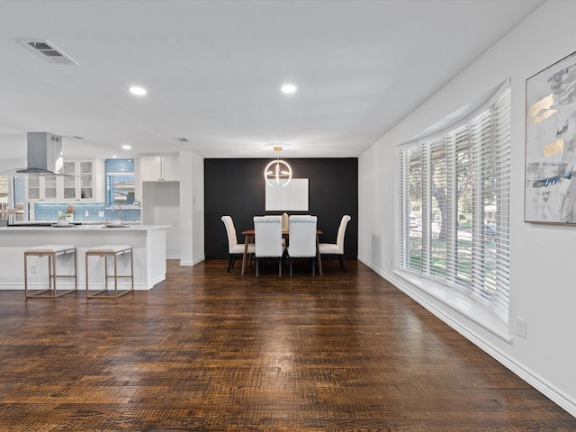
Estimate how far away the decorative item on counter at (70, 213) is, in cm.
520.3
